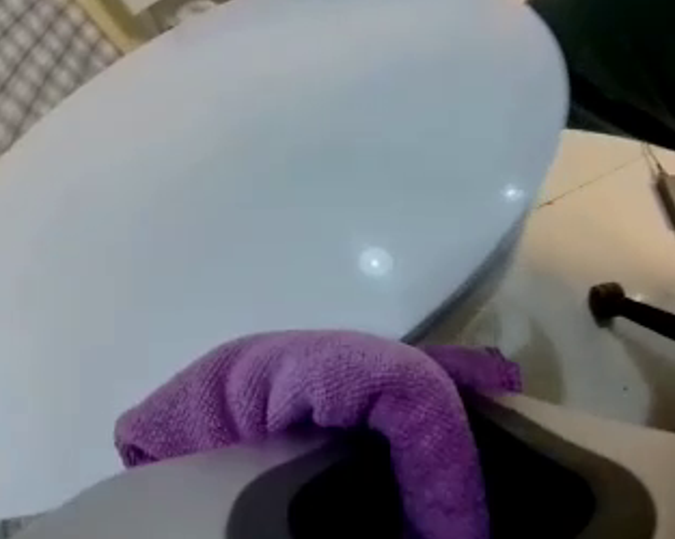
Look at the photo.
Q: Compute the norm of the vector from the point at (663, 197) to the purple cloth at (380, 415). Report lengths in cm. Leave out the unit.
A: 74.8
Q: As seen in the photo, which lies farther from the camera: the point at (583, 369) or the purple cloth at (380, 415)?
A: point at (583, 369)
Q: Estimate the true distance between the point at (574, 139) and the point at (600, 223). Report lengths in cm. Leave out the unit.
A: 22.5
Q: Straight-line distance, the point at (637, 292) to the point at (583, 369) (cm)? Leave out the unit.
A: 17.9
Q: Depth estimate for the point at (574, 139), please. Report lengths in cm. Leave out the unit.
A: 55.7
Q: distance from the point at (550, 233) to the point at (542, 246) (cm)? Leave out the unit.
A: 3.4
